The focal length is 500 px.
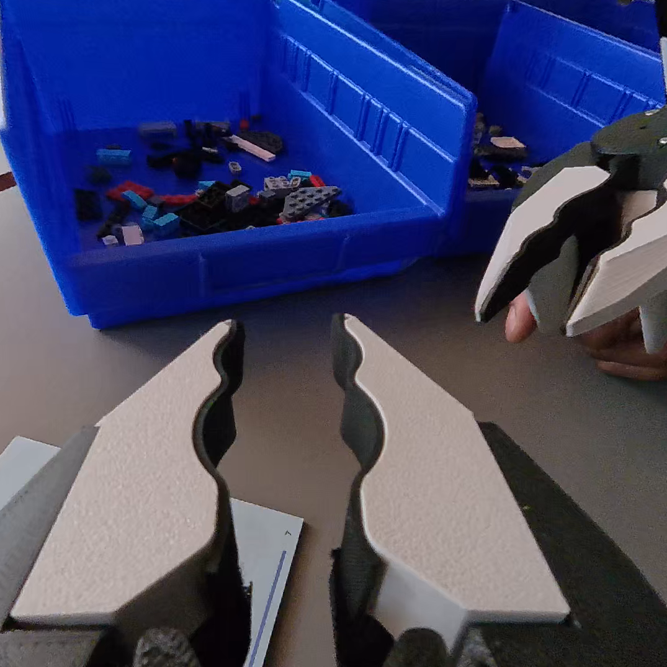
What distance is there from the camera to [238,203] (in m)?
0.344

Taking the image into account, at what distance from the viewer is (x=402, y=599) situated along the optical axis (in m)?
0.066

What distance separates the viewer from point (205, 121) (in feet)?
1.487

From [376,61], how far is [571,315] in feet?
0.746

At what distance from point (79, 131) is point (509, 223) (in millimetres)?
373

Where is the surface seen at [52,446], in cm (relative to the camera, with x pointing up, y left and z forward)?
(-4.8, 12.0, 19.7)

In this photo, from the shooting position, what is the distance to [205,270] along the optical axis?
235mm

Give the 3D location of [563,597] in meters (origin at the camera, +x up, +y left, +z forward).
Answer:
(-0.035, -0.029, 0.065)

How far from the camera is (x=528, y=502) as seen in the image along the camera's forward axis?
0.260 ft

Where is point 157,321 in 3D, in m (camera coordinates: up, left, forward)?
(0.005, 0.097, 0.265)

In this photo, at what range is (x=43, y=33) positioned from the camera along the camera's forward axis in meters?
0.377

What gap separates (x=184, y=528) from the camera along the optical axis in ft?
0.230

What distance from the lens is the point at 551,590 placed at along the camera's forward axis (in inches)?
2.59

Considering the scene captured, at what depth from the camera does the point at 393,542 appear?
0.071 m
